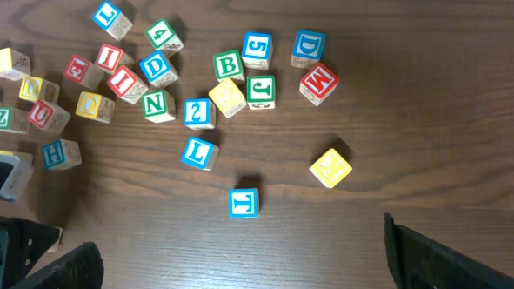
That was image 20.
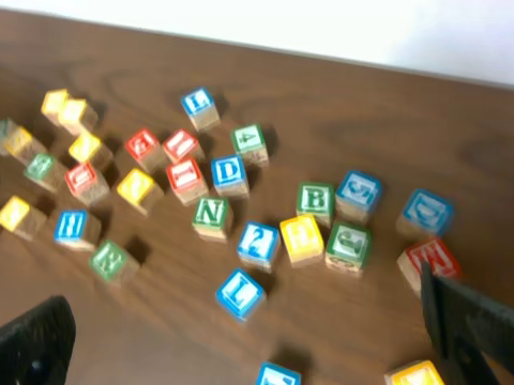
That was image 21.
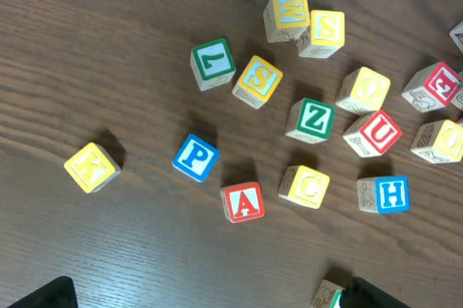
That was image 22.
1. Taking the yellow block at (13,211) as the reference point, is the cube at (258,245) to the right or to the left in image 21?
right
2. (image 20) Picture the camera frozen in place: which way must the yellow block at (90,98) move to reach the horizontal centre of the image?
right
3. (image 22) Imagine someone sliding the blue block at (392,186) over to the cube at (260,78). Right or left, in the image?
left
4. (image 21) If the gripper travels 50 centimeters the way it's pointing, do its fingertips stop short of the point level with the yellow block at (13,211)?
no
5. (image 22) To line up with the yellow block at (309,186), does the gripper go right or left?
right
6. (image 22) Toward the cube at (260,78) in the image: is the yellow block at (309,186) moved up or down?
up
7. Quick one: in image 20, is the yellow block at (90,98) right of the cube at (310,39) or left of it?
left
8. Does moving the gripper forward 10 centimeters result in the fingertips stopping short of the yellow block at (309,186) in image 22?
yes
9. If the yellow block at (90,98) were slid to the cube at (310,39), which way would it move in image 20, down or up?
up
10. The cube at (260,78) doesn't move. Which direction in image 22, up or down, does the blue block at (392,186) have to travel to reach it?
up
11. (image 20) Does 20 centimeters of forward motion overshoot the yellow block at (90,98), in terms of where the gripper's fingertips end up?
no
